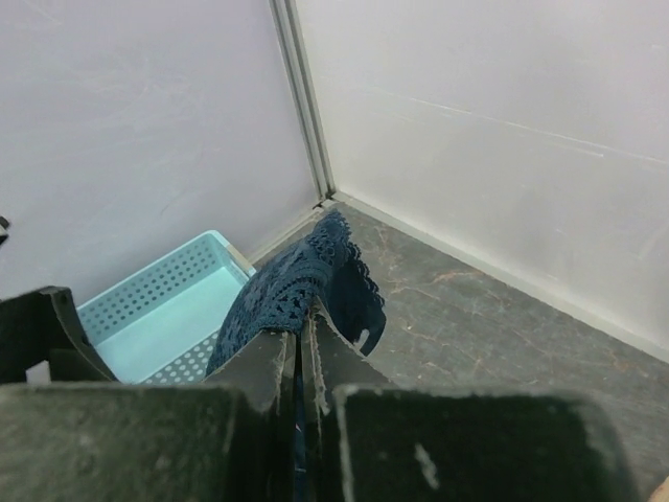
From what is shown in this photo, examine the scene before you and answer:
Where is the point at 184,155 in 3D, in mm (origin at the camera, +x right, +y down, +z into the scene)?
(-244, -155, 719)

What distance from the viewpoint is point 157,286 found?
751 millimetres

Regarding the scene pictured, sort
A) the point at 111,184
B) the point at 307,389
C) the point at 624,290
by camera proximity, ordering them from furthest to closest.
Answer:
the point at 111,184
the point at 624,290
the point at 307,389

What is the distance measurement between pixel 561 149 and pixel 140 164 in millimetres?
576

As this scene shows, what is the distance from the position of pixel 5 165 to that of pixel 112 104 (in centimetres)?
15.9

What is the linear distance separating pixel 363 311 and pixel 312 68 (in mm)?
700

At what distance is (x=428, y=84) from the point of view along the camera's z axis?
619 mm

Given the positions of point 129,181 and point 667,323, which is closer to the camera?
point 667,323

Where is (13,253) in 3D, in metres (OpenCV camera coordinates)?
(-0.451, 0.004, 0.602)

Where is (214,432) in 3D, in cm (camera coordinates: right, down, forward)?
(-0.9, 1.3, 3.2)

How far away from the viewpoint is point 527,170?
58.6 centimetres

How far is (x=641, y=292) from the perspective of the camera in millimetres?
567

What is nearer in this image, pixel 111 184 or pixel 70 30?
pixel 70 30

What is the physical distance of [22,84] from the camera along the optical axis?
1.729 ft

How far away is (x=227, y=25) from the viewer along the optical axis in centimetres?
67.5

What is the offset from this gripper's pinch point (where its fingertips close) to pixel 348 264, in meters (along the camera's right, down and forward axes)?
(0.016, -0.013, 0.003)

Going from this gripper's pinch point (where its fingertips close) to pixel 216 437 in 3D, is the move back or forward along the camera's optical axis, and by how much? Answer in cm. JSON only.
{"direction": "back", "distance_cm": 11.7}

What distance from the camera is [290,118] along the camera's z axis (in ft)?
2.73

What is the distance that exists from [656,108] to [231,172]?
0.60 m

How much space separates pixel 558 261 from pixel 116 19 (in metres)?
0.67

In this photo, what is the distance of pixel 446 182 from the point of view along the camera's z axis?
0.70 meters

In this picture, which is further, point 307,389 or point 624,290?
point 624,290

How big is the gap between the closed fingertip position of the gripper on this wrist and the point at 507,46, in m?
0.48

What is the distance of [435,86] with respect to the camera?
613mm

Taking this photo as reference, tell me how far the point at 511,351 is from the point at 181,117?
0.58m

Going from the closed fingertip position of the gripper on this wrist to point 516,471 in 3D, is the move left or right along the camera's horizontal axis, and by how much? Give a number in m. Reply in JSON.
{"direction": "right", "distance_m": 0.024}

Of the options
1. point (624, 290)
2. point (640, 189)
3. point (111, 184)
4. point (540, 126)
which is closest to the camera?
point (640, 189)
